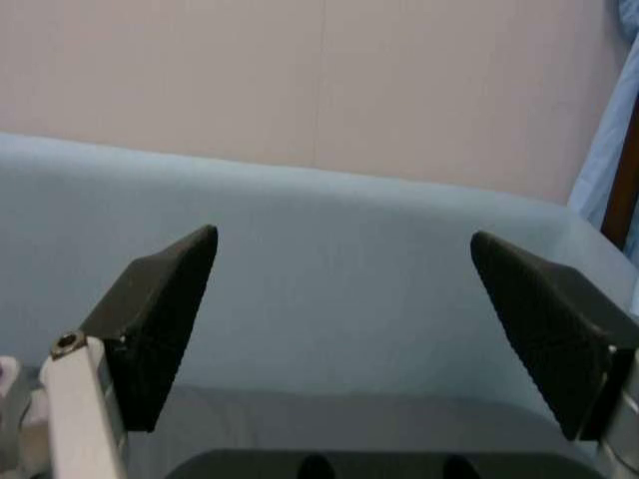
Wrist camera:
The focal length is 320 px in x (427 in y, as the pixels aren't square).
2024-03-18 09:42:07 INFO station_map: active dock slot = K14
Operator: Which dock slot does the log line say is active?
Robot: The active dock slot is K14.
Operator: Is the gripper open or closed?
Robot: The gripper is open.
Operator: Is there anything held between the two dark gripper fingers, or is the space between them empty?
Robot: Empty
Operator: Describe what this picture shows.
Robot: Two dark gripper fingers are seen in front of a pale blue padded or fabric-covered surface, with a plain pinkish-beige wall behind it and some blue fabric at the right edge.
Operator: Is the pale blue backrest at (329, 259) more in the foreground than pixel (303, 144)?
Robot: yes
